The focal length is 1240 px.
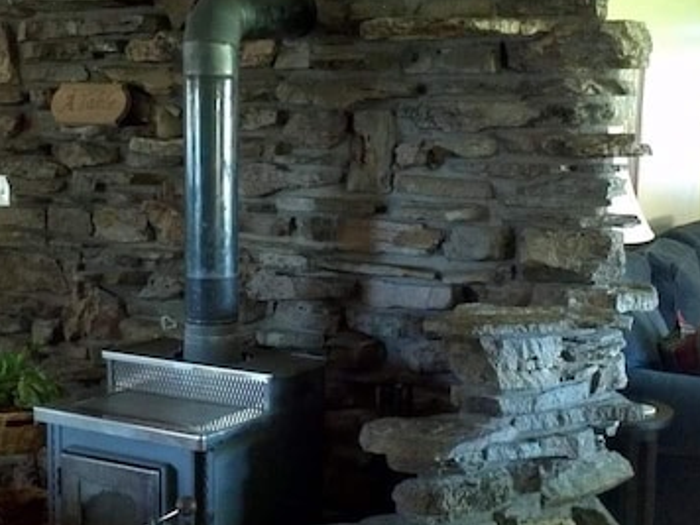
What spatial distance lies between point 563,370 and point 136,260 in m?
1.45

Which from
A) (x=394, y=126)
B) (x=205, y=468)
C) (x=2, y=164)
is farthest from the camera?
(x=2, y=164)

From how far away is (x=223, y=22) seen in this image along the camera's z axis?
10.1ft

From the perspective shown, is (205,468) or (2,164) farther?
(2,164)

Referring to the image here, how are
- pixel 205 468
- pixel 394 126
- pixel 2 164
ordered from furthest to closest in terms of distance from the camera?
1. pixel 2 164
2. pixel 394 126
3. pixel 205 468

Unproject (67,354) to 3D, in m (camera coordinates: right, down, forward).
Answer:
(-0.91, 0.30, 3.95)

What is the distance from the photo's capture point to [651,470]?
3.44 m

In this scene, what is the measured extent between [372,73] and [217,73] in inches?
19.5

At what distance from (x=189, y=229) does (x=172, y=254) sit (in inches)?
24.4

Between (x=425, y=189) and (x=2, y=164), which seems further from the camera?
(x=2, y=164)

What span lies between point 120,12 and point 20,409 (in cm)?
122

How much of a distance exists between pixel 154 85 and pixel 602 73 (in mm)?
1335

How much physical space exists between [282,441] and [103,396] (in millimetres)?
487

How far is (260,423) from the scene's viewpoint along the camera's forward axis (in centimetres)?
302

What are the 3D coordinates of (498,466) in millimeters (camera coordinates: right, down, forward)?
(341, 473, 2905)

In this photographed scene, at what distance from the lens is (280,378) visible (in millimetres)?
3059

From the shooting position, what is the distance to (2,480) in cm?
385

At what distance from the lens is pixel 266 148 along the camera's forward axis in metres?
3.52

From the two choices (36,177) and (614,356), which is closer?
(614,356)

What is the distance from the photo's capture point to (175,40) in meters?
3.65

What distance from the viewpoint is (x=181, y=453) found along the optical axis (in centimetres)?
285

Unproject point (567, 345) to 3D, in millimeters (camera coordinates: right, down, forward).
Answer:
(510, 196, 2988)

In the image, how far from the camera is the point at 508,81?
3222 mm
